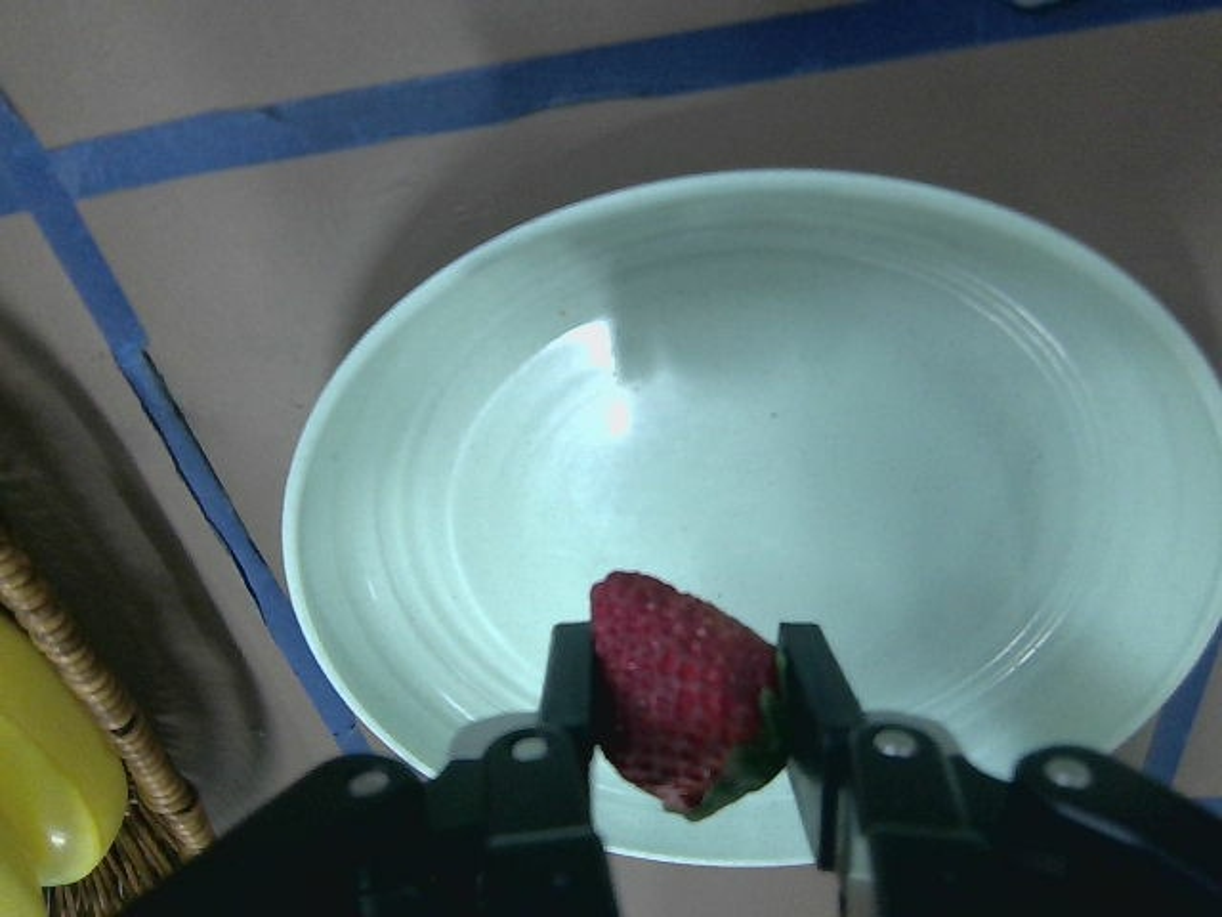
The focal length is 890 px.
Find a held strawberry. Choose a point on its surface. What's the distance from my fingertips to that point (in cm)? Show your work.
Where the fingertips would meet: at (689, 672), depth ≈ 15.9 cm
Held strawberry: at (673, 711), depth ≈ 13.4 cm
Forward = object depth − fingertip depth = 13.4 − 15.9 = -2.5 cm
Right of the fingertips ≈ -0.4 cm
Down from the fingertips ≈ 0.0 cm
Total distance = √(forward² + right² + down²) = √((-2.5)² + (-0.4)² + 0.0²) = 2.5 cm
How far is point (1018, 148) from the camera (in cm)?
15.3
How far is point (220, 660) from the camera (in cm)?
24.9
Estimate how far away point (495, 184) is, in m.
0.162
